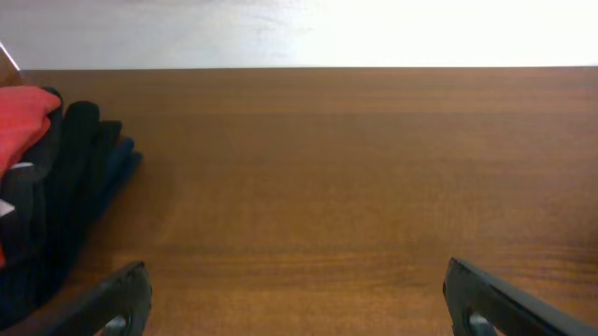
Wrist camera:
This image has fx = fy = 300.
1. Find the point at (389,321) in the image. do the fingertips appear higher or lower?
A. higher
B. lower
A.
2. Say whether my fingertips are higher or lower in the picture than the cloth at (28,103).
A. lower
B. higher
A.
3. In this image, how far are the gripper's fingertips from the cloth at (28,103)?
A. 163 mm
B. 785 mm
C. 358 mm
C.
